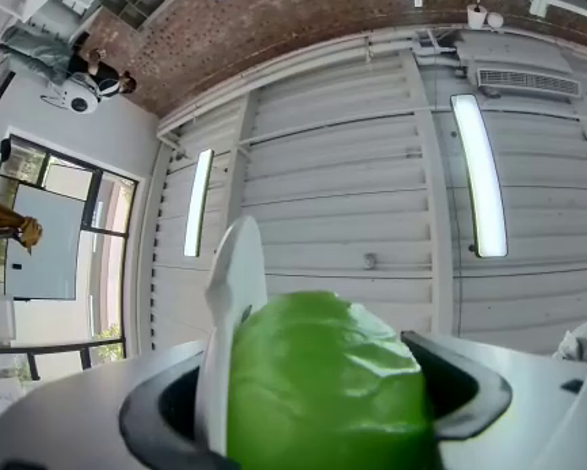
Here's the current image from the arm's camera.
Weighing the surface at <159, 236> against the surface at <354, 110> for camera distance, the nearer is the surface at <354, 110>.
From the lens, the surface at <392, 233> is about 148 centimeters away.
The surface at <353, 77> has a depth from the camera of 189 centimeters.
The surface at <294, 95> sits 219 centimeters from the camera.
